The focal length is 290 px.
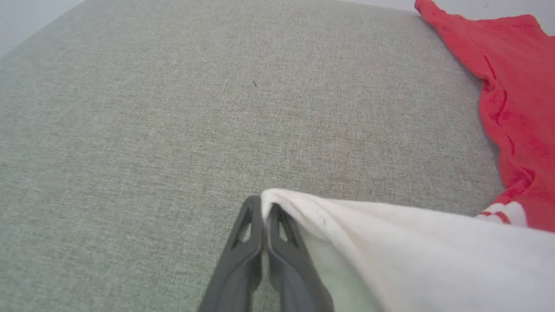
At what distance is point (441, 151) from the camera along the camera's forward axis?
15.8cm

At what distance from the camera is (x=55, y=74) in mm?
197

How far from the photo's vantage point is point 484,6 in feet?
1.351

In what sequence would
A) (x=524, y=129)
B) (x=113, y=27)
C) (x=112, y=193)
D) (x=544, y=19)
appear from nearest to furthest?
(x=112, y=193) → (x=524, y=129) → (x=113, y=27) → (x=544, y=19)

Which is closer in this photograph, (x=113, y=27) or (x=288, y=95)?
(x=288, y=95)

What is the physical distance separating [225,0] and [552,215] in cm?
29.8

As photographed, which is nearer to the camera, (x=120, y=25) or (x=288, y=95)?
(x=288, y=95)

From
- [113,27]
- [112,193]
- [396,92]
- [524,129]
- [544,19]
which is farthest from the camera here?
[544,19]

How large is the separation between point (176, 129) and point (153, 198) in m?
0.044

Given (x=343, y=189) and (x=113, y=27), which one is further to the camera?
(x=113, y=27)

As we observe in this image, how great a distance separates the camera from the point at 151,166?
0.472 ft

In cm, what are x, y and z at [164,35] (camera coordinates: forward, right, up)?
(23.3, -9.1, 9.8)

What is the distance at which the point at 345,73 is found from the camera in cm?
20.1

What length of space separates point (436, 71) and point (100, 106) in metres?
0.230

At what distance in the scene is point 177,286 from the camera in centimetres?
11.0

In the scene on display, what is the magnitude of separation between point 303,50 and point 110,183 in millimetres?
160

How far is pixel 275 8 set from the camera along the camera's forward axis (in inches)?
10.77

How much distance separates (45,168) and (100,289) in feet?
0.247

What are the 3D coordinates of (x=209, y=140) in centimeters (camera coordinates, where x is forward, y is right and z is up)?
(15.5, -3.6, 0.8)

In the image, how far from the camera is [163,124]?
16.2 centimetres

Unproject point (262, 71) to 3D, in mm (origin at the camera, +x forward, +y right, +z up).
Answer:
(198, -10, 57)

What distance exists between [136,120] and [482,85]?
224 millimetres

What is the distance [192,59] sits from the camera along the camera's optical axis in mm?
207
